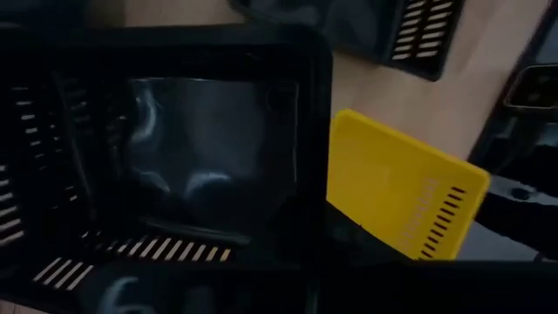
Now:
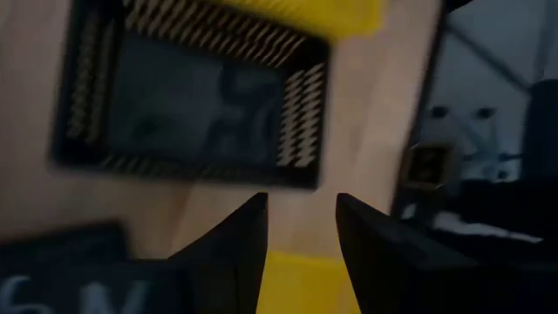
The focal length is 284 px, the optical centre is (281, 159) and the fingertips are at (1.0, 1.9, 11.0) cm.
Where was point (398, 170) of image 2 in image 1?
[499, 94]
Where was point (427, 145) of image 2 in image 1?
[546, 65]
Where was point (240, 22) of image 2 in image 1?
out of view
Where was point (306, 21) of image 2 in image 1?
out of view
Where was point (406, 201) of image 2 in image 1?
[502, 124]
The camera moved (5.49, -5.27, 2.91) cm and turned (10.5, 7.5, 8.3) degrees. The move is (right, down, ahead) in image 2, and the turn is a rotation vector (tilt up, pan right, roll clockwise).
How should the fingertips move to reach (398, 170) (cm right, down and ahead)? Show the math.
Same point in image 1: (499, 94)
Lens distortion: small
Without the rotation = (499, 94) rotated by (-10.5, -7.5, -8.3) degrees = (433, 125)
Parallax in y = 125 - 170 = -45 px
Pixels from centre = 125 - 159 = -34 px
Depth = (focal length * move down - pixels from centre * move ahead) / parallax = (284 * (-5.27) - (-34) * 2.91) / (-45) = (-1496.68 - (-98.94)) / (-45) = -1397.74 / (-45) = 31.1 cm
Right of the camera ~ 13.0 cm
Down from the camera ~ 1.2 cm
Offset = (right, down, depth) - fingertips = (13.0, 1.2, 31.1) - (1.0, 1.9, 11.0) = (12.0, -0.7, 20.1) cm
Between the fingers? no
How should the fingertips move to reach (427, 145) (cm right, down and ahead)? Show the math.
Same point in image 1: (546, 65)
Lens distortion: small
Without the rotation = (546, 65) rotated by (-10.5, -7.5, -8.3) degrees = (463, 97)
Parallax in y = 97 - 145 = -48 px
Pixels from centre = 97 - 159 = -62 px
Depth = (focal length * move down - pixels from centre * move ahead) / parallax = (284 * (-5.27) - (-62) * 2.91) / (-48) = (-1496.68 - (-180.42)) / (-48) = -1316.26 / (-48) = 27.4 cm
Right of the camera ~ 14.2 cm
Down from the camera ~ -1.4 cm
Offset = (right, down, depth) - fingertips = (14.2, -1.4, 27.4) - (1.0, 1.9, 11.0) = (13.2, -3.3, 16.4) cm
Between the fingers? no
